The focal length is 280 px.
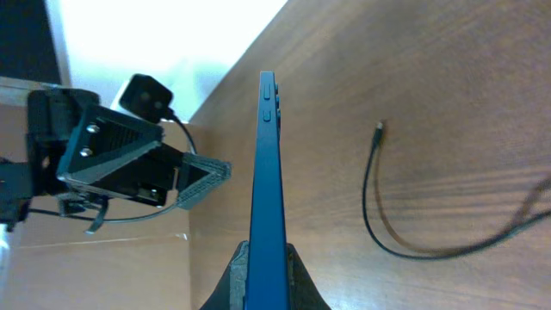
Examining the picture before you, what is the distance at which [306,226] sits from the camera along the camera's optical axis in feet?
1.446

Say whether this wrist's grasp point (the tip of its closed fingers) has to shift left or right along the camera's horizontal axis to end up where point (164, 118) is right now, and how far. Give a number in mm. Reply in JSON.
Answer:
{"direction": "left", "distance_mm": 126}

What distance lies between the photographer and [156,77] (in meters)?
0.754

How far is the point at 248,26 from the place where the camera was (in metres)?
0.593

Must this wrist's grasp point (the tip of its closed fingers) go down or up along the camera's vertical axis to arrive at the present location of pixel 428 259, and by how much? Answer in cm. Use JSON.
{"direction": "down", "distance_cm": 7.0}

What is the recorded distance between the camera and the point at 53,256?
2.486 feet

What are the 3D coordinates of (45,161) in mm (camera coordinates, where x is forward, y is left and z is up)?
(311, 256, -8)

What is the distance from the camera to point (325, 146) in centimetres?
41.8

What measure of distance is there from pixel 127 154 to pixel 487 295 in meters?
0.318

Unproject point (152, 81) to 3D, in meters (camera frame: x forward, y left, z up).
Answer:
(0.304, 0.131, 0.079)

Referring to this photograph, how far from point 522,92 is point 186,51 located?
62.5 cm

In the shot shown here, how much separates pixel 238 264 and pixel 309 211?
376 mm

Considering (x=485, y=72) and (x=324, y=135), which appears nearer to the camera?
(x=485, y=72)

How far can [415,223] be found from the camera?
29.2cm

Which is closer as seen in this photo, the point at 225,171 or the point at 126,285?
the point at 225,171

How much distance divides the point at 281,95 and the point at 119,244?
69.2 cm

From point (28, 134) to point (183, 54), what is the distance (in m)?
0.437

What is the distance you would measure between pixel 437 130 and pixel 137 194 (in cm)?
30.8

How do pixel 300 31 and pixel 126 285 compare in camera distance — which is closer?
pixel 300 31

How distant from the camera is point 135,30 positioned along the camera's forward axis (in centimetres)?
57.9

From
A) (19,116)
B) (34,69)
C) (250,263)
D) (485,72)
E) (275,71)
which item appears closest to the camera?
(250,263)

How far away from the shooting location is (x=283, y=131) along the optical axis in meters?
0.513

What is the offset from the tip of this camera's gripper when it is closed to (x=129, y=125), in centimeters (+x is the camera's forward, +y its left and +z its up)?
(12.8, 11.5, 5.8)

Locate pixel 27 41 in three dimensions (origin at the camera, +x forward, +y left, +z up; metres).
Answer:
(0.597, 0.527, 0.242)

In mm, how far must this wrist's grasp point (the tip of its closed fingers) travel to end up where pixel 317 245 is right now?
344

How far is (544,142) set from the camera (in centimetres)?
21.1

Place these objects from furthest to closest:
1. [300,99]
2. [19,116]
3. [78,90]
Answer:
[19,116], [300,99], [78,90]
